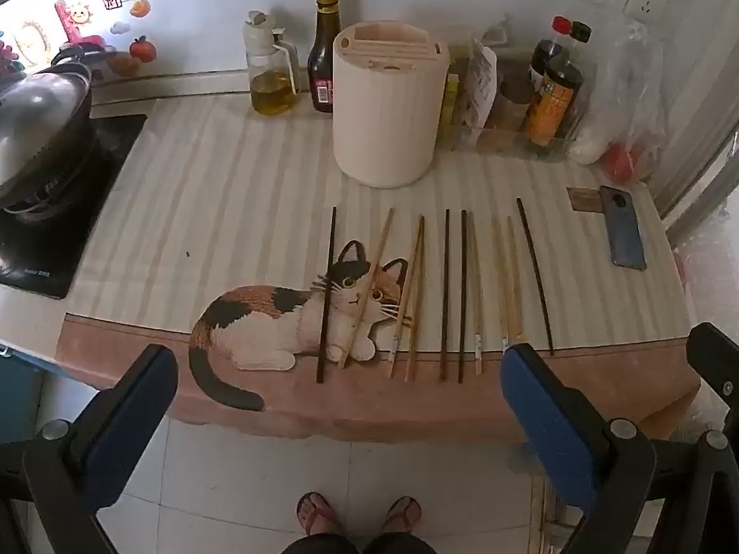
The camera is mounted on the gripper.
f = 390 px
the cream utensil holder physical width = 13 cm.
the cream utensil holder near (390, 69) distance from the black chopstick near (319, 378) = 35 cm.
